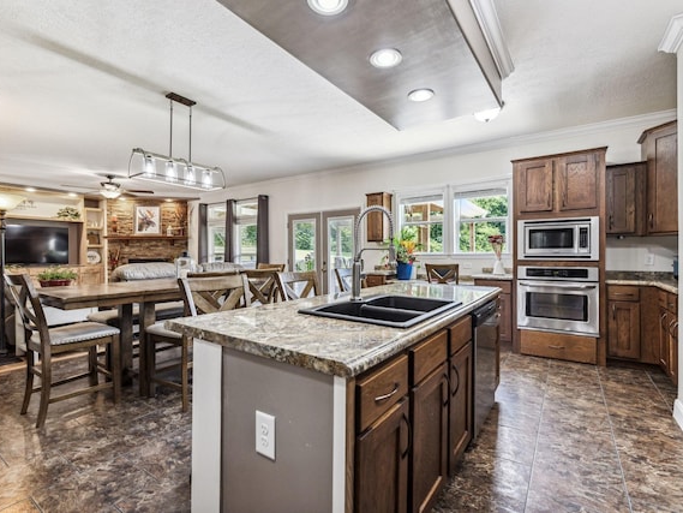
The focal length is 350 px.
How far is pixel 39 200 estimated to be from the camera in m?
8.02

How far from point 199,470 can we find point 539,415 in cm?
227

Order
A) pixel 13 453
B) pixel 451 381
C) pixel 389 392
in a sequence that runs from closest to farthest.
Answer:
pixel 389 392
pixel 451 381
pixel 13 453

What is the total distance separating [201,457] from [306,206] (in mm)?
5758

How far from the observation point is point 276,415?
3.59 ft

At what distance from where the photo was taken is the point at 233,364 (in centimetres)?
122

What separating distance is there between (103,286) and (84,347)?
2.84ft

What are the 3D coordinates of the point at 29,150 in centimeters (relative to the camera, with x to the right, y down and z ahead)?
(-449, -152, 516)

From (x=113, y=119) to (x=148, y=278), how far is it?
1.82 meters

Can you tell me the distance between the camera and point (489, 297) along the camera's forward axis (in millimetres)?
2217

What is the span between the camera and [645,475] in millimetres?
1811

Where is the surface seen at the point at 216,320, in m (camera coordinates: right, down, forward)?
(-0.51, 0.26, 1.46)

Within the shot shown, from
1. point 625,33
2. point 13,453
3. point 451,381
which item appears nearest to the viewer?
point 451,381

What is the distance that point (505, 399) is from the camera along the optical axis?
9.02ft

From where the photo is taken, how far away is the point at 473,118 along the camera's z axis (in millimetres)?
3908

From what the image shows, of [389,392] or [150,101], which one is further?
[150,101]

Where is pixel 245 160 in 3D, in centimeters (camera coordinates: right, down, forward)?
(-155, -156, 575)

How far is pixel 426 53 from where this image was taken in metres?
1.88

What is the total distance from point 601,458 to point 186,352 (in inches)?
104

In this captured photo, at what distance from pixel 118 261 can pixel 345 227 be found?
6.12 metres

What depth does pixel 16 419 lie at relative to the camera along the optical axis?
7.99 feet

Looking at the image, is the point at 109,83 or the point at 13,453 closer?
the point at 13,453

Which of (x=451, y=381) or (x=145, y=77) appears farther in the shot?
(x=145, y=77)
